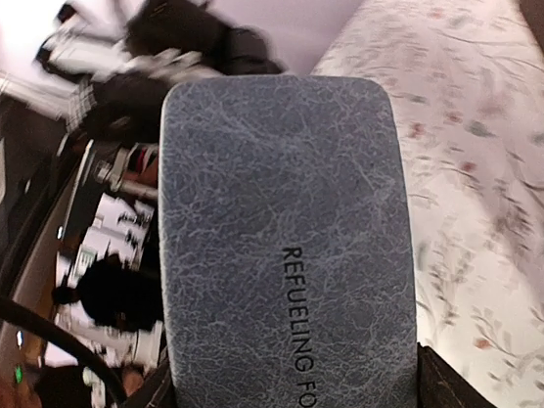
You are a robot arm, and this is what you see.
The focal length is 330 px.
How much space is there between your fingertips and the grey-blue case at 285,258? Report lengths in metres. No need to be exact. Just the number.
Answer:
0.04
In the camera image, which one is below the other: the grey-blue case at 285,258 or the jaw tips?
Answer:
the jaw tips
